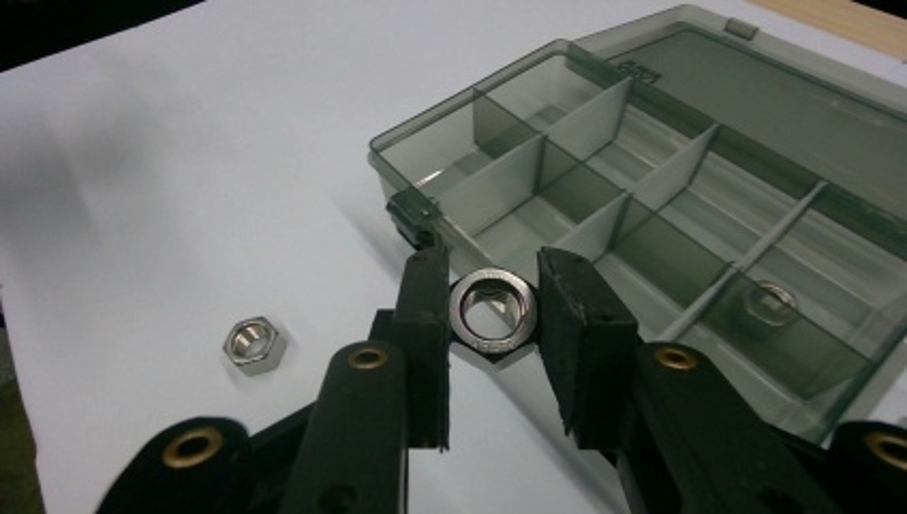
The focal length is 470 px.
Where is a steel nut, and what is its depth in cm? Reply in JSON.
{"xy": [255, 343], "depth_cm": 19.6}
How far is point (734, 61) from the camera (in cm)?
29.7
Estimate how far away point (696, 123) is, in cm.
21.8
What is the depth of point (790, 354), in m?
0.170
